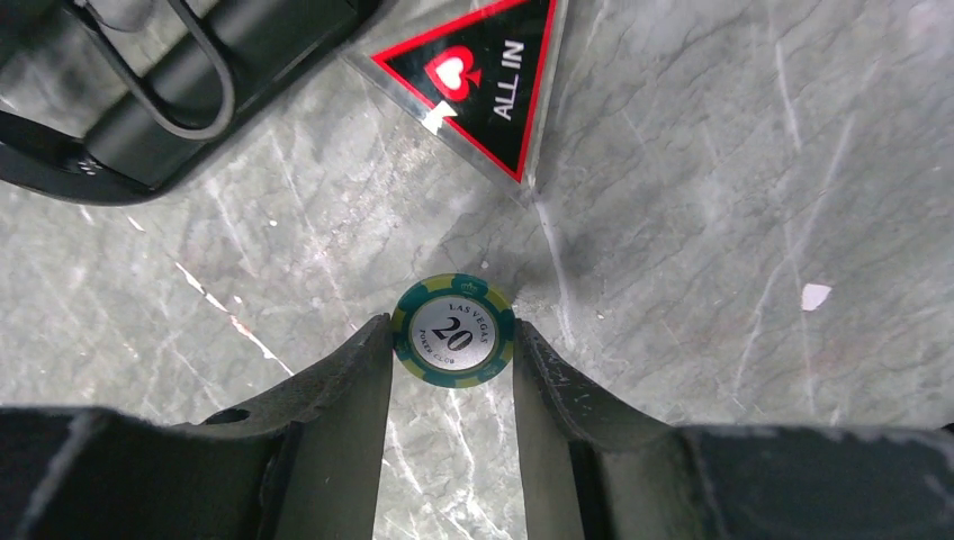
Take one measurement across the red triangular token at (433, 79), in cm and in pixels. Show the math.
Physical span ≈ 5.8 cm
Edges: (359, 66), (549, 100)
Span in the image = √((549 − 359)² + (100 − 66)²) = 193 px
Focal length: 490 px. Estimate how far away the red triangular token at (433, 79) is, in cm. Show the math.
Distance from the camera = focal length × physical span ÷ span in the image = 490 × 5.8 ÷ 193 = 14.7 cm
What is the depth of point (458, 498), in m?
0.21
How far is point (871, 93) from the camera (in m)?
0.13
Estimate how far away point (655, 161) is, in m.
0.15
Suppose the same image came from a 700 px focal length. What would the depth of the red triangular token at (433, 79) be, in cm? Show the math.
Distance from the camera = focal length × physical span ÷ span in the image = 700 × 5.8 ÷ 193 = 21.0 cm
